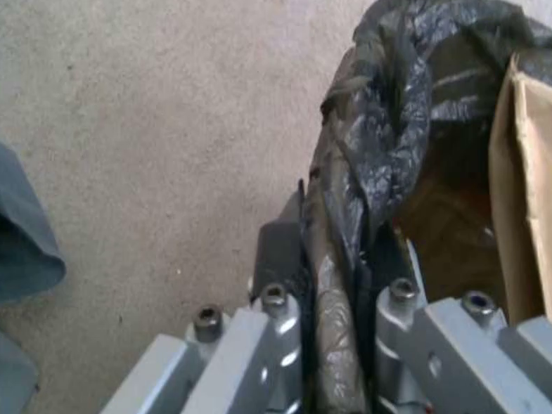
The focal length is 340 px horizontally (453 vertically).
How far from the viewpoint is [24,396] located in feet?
1.104

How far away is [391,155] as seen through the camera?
0.396 ft

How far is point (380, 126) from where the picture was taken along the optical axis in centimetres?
12.5

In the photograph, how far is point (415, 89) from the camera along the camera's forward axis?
0.128m

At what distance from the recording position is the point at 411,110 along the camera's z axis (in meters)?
0.126

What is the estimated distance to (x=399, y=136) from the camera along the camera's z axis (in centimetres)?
12.4
